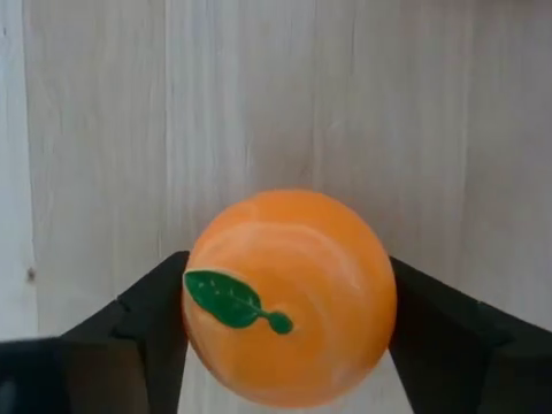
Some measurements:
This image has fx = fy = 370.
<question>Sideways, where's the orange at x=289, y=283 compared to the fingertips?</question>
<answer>left by 0.4 cm</answer>
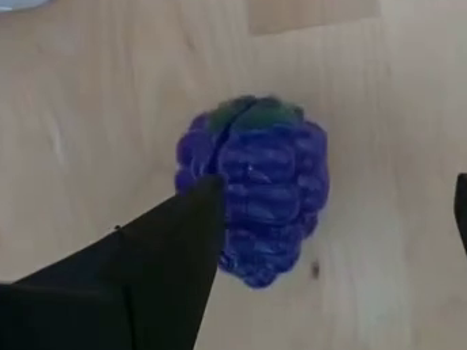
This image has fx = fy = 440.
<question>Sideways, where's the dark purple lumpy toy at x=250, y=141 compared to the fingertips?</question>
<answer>left by 2.3 cm</answer>
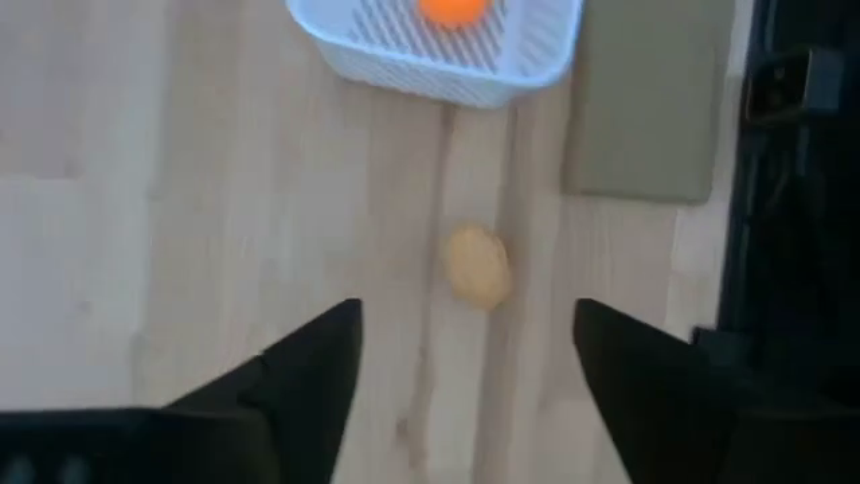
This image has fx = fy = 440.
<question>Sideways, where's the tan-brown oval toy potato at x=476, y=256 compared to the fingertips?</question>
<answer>right by 1.7 cm</answer>
